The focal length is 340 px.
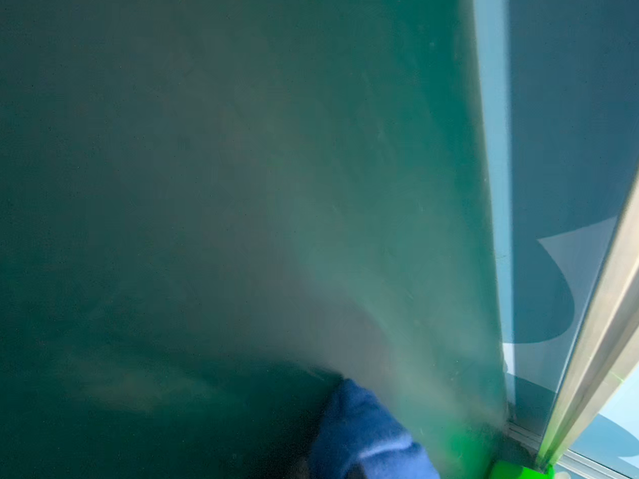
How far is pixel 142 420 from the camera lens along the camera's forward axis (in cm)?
6.9

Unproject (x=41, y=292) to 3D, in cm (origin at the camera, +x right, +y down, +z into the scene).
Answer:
(-4.2, 0.7, 5.3)

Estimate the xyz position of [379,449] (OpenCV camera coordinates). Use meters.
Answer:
(0.018, 0.057, 0.096)

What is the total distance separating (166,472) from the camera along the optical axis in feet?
0.250

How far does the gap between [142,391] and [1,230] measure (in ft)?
0.120

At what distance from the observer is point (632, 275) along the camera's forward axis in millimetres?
154

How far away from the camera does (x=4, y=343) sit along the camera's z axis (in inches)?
1.98

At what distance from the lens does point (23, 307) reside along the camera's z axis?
51 mm

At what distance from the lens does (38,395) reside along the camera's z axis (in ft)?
0.180

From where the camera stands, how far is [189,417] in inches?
3.07

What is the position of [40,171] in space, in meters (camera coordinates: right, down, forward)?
(-0.039, -0.009, 0.050)

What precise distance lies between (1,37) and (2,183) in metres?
0.017

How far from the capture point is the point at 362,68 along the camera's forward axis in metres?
0.090

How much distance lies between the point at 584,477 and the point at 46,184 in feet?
3.399

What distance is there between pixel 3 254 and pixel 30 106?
0.063 feet

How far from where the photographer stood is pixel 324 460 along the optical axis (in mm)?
93

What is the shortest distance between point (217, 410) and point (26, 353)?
0.044 metres
